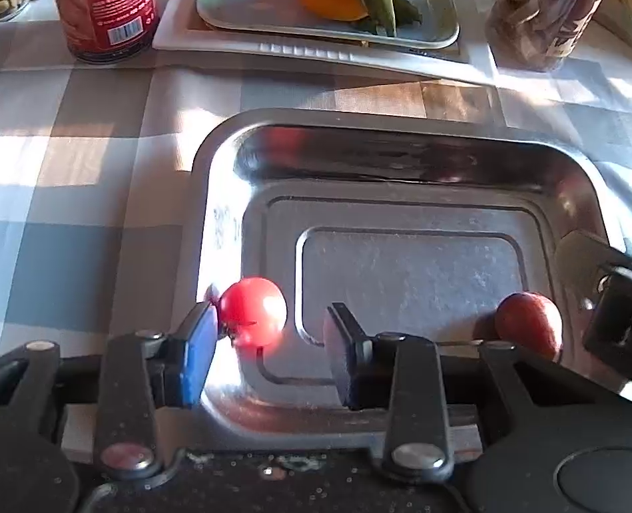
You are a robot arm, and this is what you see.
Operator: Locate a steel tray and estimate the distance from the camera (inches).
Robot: (395,148), 11 inches
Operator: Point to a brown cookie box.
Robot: Brown cookie box not visible
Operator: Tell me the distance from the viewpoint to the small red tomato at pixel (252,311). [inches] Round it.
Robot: 9 inches
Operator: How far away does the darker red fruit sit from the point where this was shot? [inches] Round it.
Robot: 9 inches
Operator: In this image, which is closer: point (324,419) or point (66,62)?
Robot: Point (324,419)
